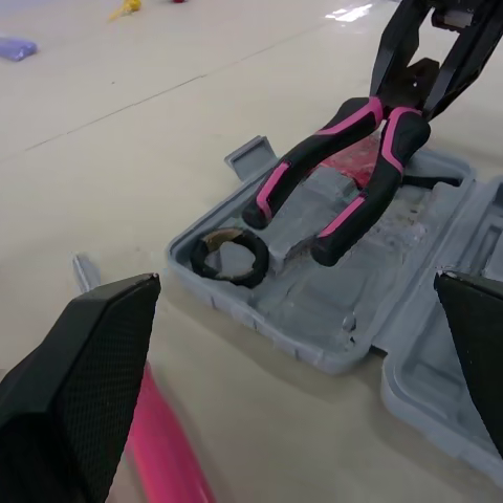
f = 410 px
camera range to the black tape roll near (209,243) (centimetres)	24.3
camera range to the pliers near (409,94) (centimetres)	22.6
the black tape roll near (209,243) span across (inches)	1.8
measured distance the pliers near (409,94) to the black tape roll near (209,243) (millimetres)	142
